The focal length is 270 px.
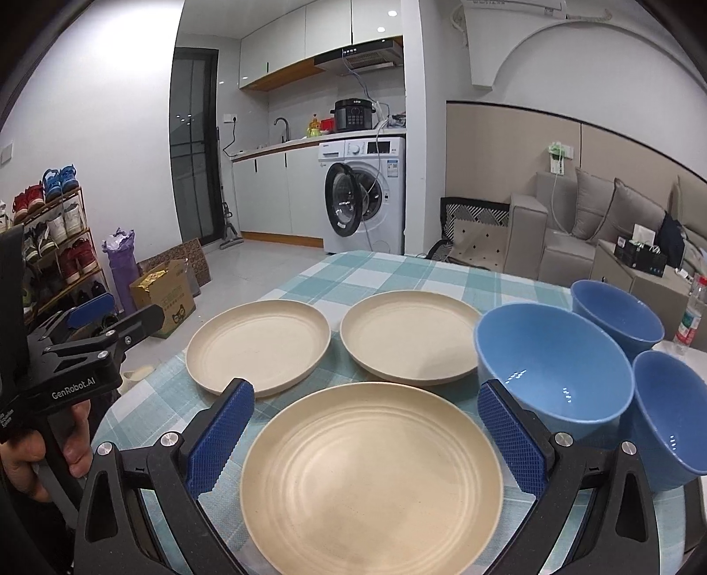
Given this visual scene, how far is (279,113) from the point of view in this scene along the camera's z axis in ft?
7.44

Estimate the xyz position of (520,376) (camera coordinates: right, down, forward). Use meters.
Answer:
(0.169, 0.076, 0.255)

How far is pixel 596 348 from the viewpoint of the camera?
20.5 centimetres

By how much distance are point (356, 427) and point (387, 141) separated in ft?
5.36

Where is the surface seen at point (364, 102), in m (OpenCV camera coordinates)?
(-0.008, -1.407, 1.481)

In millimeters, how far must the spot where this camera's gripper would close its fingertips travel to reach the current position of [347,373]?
182

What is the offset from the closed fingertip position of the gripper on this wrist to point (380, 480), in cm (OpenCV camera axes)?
(1.0, 10.2, 5.5)

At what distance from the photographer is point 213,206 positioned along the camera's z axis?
7.339 ft

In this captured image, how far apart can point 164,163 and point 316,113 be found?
1.53m

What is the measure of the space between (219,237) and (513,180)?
2.70 metres

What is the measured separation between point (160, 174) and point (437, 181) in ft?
6.14

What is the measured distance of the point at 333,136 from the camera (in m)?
1.60

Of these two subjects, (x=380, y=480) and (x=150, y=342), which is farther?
(x=150, y=342)

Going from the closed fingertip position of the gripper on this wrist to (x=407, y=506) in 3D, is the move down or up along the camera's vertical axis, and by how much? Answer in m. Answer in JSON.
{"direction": "down", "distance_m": 0.114}

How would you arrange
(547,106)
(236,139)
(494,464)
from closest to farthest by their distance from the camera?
1. (494,464)
2. (547,106)
3. (236,139)

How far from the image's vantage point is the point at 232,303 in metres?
1.42

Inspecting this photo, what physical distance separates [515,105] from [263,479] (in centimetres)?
230.9

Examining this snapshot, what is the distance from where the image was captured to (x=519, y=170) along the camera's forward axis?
1.55m

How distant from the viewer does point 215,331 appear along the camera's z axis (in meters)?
0.36

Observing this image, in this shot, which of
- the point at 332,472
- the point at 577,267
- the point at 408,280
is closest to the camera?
the point at 332,472

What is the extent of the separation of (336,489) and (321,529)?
0.04 metres

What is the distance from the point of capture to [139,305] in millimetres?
1012

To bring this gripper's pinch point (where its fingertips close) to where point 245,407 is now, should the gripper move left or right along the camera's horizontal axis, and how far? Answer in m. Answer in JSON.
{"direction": "left", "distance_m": 0.050}

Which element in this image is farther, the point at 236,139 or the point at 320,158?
the point at 236,139

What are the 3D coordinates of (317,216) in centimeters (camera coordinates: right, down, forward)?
(-37.7, -70.8, 203.0)

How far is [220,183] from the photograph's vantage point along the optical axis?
7.169 ft

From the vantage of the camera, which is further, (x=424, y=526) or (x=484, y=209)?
(x=484, y=209)
